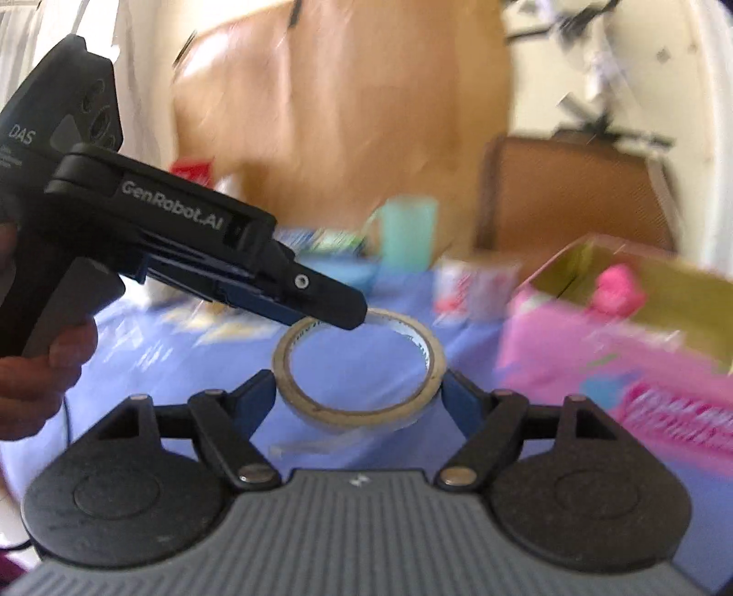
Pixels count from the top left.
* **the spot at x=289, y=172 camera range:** 23.7 in.
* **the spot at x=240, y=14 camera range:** 20.5 in.
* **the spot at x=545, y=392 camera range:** 6.8 in.
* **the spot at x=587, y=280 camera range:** 14.3 in.
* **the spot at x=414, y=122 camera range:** 19.2 in.
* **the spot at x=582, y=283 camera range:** 14.2 in.
